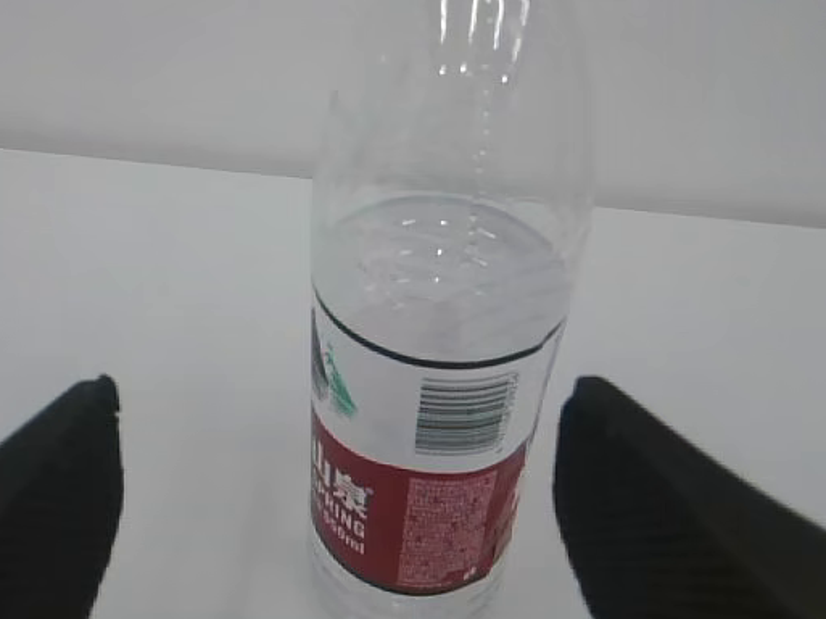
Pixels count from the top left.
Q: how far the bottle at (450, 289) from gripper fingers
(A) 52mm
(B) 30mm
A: A
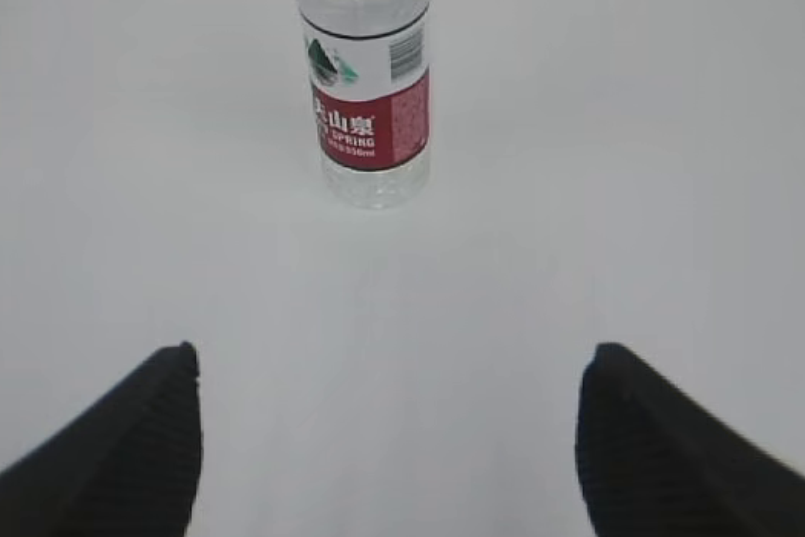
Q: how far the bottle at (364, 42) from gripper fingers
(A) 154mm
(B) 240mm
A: B
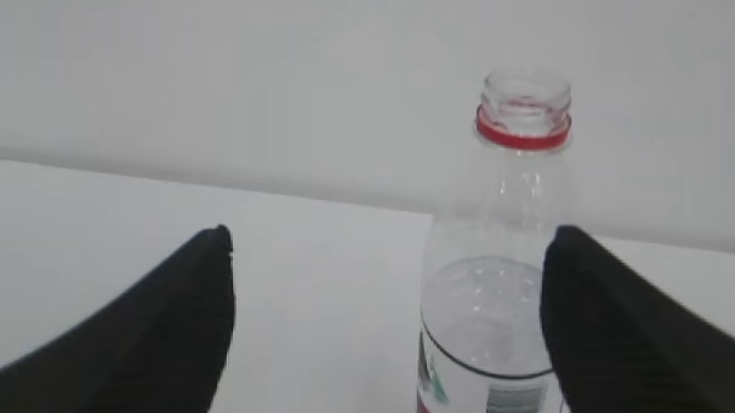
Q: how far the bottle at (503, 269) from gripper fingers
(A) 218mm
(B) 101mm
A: B
